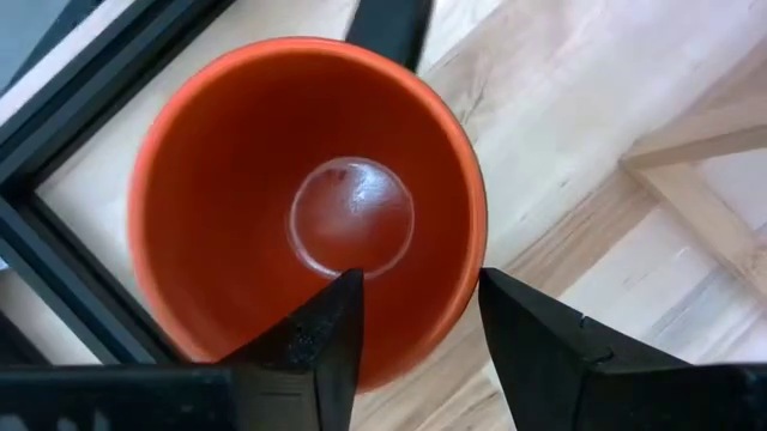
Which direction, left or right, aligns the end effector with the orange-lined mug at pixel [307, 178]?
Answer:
left
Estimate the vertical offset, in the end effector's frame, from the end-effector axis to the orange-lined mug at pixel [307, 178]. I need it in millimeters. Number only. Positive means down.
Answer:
-21
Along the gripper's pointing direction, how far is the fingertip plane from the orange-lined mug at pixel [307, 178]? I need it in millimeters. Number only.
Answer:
39
